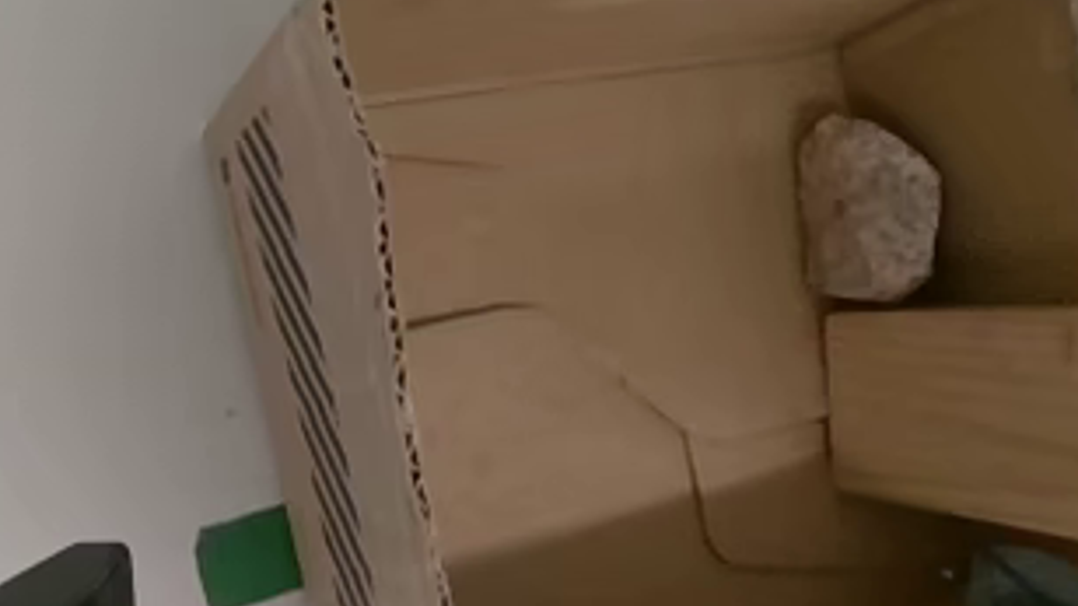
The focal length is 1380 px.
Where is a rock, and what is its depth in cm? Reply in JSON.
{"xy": [866, 187], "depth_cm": 44.8}
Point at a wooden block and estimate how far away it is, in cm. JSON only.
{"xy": [1055, 418], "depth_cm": 37.0}
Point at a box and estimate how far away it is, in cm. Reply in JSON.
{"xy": [593, 590], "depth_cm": 43.2}
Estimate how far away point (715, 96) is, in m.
0.465
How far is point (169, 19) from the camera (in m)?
0.410
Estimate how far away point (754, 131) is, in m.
0.469
